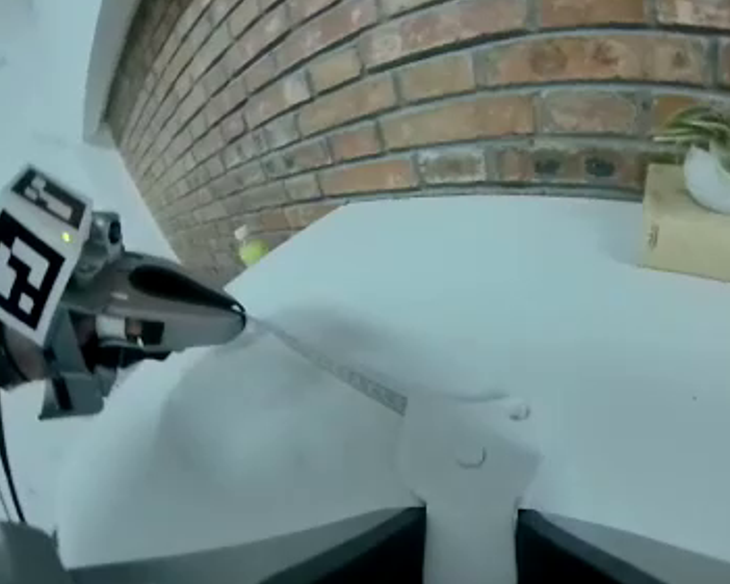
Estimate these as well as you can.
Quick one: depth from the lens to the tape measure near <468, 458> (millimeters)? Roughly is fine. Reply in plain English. The distance from the camera to the tape measure near <468, 458> comes out to 100mm.
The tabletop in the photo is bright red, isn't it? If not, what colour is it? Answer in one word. White
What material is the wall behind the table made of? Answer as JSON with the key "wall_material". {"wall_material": "brick"}
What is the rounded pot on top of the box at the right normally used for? Holding a plant
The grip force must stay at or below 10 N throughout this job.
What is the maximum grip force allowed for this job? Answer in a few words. 10 N
